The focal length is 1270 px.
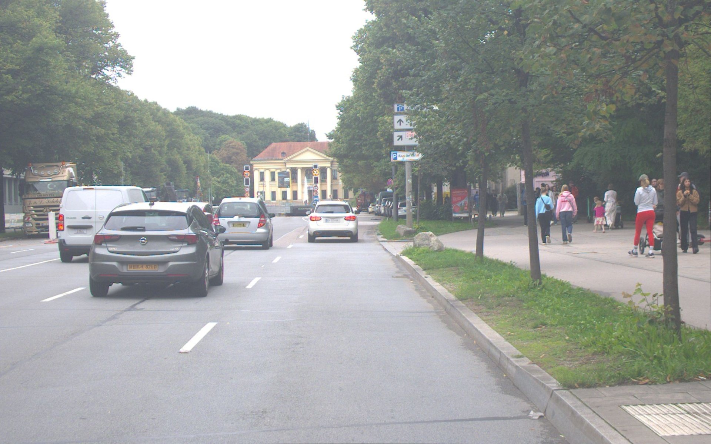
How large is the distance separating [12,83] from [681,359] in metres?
54.7

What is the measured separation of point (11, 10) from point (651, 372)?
189 feet

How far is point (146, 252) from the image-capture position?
1830 cm

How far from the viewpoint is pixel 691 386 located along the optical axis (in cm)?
867

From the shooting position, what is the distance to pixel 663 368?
9.02m

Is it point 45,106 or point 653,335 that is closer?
point 653,335

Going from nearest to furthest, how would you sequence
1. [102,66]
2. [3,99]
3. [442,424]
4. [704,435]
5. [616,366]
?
[704,435] → [442,424] → [616,366] → [3,99] → [102,66]

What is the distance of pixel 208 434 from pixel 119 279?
10.7m

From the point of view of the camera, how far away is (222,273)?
20.3 m

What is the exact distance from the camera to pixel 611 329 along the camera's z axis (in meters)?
11.2

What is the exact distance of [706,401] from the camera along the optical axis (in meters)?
8.12

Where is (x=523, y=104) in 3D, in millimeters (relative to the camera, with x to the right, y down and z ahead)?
(2189, -1442, 16299)

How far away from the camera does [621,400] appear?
8.22 meters

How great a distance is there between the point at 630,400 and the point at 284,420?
2.28 m

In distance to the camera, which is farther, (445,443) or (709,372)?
(709,372)

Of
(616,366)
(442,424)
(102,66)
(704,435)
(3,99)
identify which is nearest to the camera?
(704,435)

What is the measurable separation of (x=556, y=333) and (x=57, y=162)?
5541cm

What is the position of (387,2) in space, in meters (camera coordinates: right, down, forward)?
(1.59, -9.75, 57.74)

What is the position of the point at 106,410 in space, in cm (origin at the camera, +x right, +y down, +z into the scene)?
(-174, 136, 898)

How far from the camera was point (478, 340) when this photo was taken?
1316 cm

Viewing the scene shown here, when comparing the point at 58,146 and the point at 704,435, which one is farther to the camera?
the point at 58,146

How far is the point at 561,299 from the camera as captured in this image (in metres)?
15.0

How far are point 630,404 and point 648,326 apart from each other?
11.2 ft
